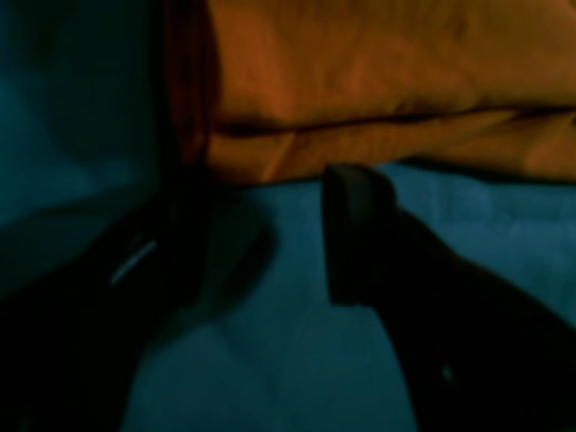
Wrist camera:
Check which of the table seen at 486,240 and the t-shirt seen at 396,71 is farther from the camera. The table.
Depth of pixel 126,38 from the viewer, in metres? 0.103 m.
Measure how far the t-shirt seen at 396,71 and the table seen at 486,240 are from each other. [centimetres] 9.0 cm.
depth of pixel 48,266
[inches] 3.8 in.
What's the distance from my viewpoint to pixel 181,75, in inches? 4.2 in.
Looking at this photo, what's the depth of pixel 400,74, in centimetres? 12.2 cm.
